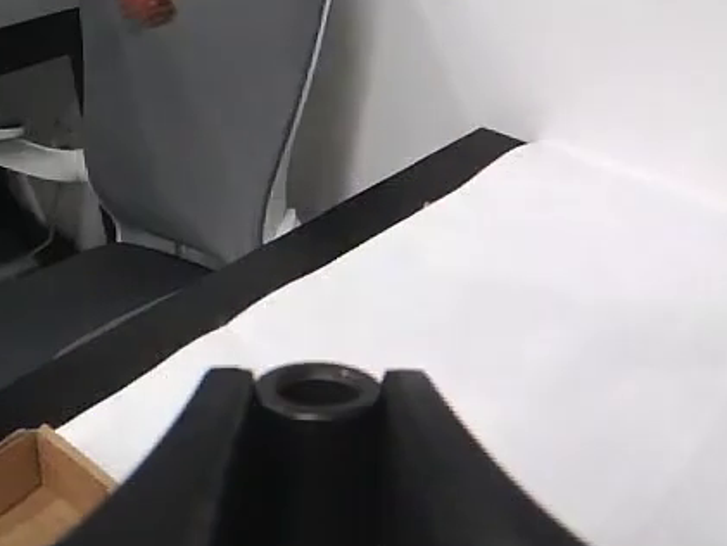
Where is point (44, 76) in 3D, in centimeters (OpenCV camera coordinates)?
(-50.5, -30.9, 130.4)

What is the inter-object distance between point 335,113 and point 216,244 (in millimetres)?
216

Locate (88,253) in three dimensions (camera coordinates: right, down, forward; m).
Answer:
(-0.411, -0.029, 1.255)

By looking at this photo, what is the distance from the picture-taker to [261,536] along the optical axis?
0.112m

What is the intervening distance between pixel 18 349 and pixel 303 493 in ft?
3.438

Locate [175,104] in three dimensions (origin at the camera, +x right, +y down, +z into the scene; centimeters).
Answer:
(-22.6, -20.2, 100.2)

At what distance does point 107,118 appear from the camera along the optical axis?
1.111 metres

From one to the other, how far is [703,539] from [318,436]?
416mm

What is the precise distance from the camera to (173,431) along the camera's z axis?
9.7 centimetres

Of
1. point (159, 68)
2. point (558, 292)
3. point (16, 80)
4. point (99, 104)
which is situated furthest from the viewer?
point (16, 80)

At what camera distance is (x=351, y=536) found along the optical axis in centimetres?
11.1

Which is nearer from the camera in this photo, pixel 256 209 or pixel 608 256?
pixel 608 256

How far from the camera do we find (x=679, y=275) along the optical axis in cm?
64.7

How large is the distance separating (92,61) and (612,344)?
0.799 m

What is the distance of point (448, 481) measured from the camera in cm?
8.9

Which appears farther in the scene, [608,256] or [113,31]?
[113,31]

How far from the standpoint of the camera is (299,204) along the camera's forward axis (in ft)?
3.718

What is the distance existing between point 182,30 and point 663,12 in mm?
528

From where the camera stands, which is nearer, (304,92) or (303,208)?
(304,92)

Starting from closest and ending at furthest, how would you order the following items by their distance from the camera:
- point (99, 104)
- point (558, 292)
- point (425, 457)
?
point (425, 457)
point (558, 292)
point (99, 104)

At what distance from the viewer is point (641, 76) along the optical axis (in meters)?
0.739

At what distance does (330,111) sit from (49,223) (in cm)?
114.6

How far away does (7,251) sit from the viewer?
77.48 inches
